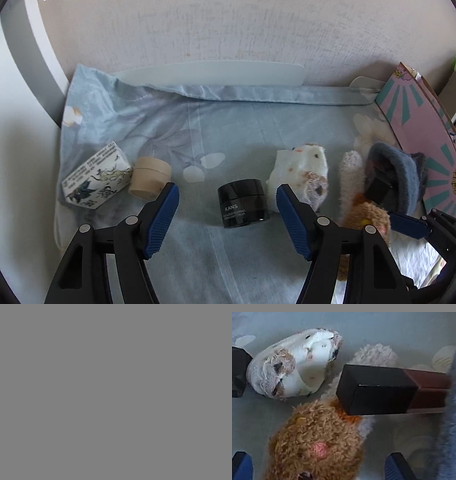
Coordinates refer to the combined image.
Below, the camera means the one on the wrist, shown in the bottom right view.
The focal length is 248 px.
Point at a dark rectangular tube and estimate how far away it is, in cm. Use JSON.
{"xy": [381, 393], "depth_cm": 12.7}
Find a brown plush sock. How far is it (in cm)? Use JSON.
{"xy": [313, 477], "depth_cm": 11.9}
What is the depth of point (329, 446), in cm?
12.4
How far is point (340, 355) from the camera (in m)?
0.202
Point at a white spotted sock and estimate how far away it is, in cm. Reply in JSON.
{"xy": [301, 369], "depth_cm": 18.3}
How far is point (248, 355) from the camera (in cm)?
20.3
